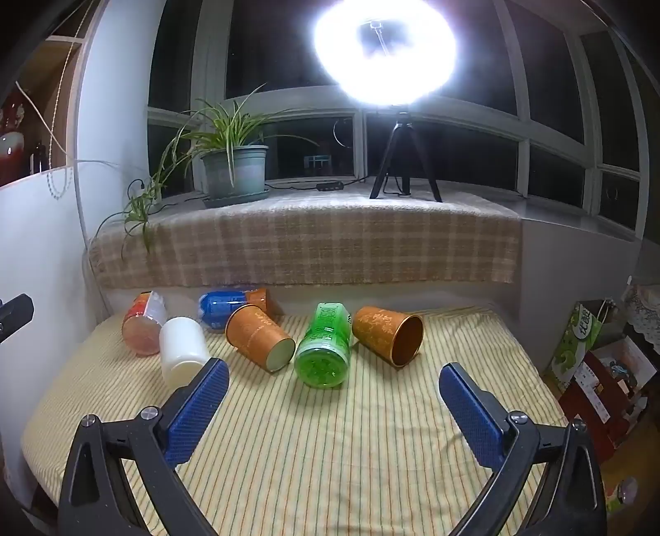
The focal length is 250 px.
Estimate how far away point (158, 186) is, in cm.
35.1
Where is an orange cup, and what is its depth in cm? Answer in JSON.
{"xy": [390, 334], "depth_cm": 30.1}
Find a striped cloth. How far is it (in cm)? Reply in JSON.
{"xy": [370, 454], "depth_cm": 21.1}
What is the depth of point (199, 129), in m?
0.893
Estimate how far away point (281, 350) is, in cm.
31.6
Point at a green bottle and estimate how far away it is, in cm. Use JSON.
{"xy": [324, 350], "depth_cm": 27.6}
